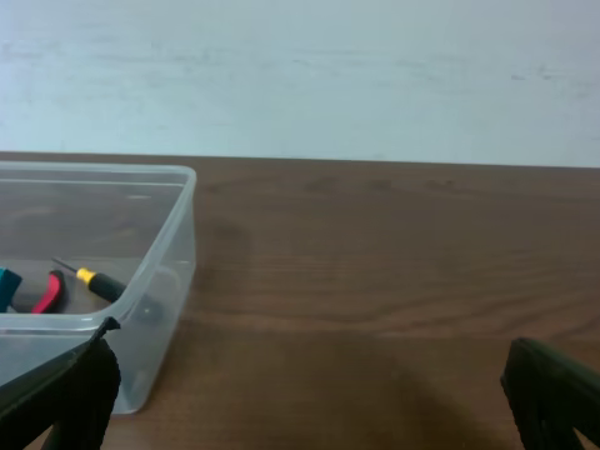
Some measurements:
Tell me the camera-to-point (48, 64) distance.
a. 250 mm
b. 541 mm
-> b. 541 mm
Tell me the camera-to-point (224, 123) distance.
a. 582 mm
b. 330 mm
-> a. 582 mm
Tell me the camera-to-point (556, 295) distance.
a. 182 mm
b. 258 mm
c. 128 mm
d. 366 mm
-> d. 366 mm
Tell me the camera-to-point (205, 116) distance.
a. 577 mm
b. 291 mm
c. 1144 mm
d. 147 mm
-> a. 577 mm
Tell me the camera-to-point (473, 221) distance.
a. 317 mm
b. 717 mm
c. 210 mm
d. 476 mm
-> d. 476 mm
